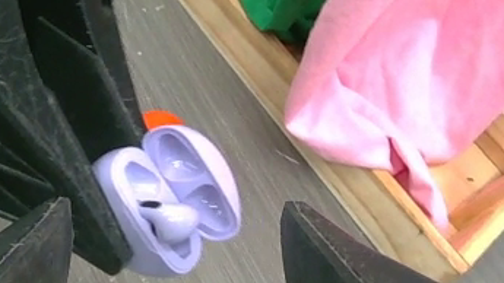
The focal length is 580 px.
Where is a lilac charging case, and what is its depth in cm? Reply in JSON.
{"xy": [180, 167], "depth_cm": 19.9}
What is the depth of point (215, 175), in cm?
19.3
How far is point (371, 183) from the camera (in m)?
0.47
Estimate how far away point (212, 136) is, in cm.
48.7
